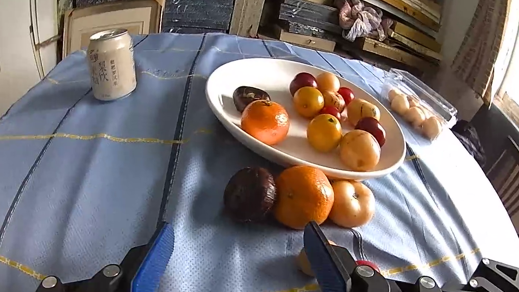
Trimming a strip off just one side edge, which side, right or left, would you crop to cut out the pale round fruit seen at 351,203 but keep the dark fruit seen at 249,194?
right
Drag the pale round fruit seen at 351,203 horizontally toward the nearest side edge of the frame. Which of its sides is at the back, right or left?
left
